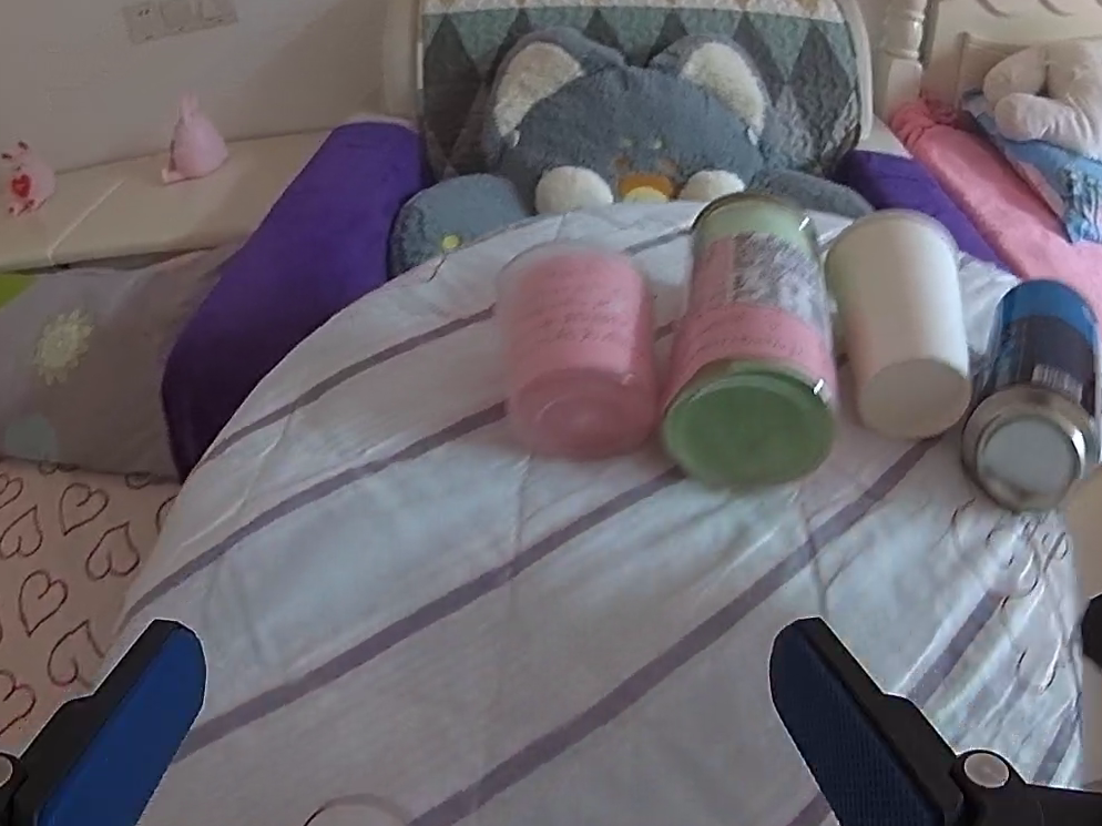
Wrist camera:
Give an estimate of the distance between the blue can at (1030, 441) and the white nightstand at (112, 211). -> roughly 130.7 centimetres
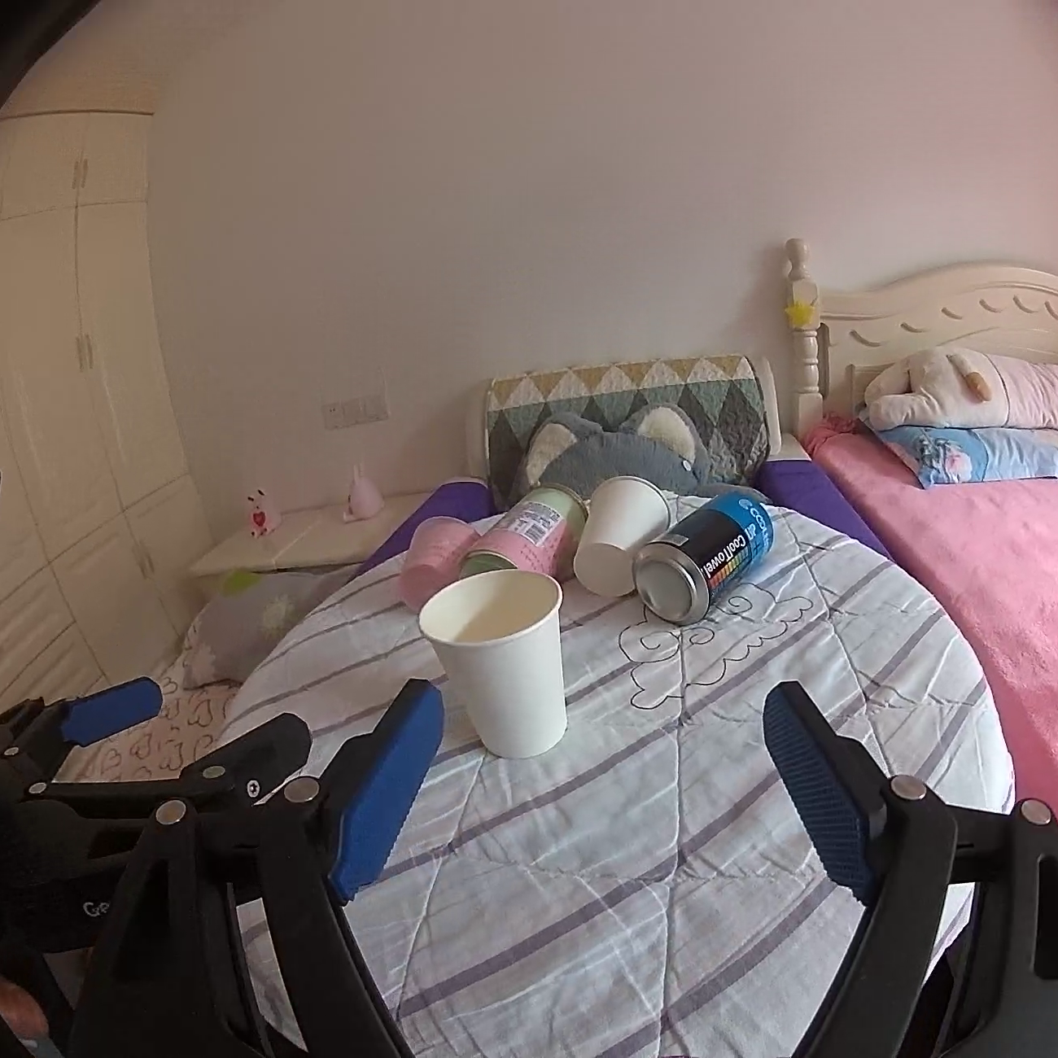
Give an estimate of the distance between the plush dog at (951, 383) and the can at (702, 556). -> roughly 102.7 centimetres
